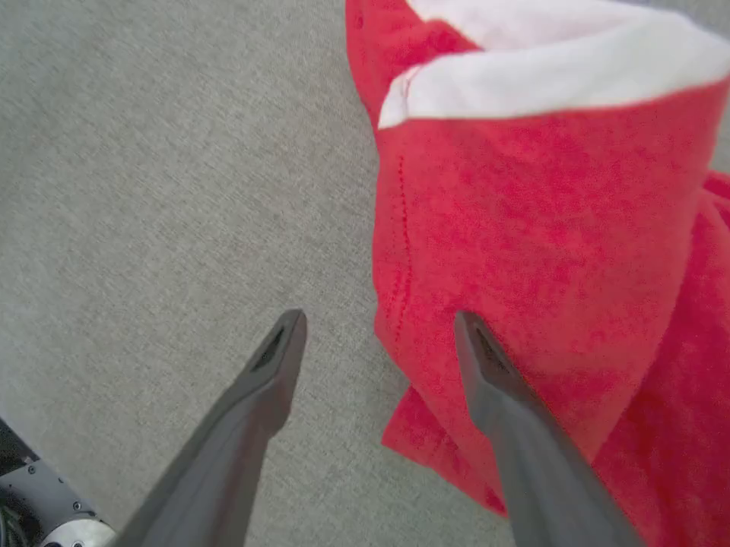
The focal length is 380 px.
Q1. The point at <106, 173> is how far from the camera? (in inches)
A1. 6.2in.

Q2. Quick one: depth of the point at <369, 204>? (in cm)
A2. 14.4cm.

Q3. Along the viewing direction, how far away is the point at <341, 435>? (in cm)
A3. 13.4cm.

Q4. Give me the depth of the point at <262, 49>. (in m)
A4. 0.159m.

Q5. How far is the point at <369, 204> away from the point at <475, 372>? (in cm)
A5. 8.0cm.

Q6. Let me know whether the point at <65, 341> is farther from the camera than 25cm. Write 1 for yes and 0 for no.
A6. 0

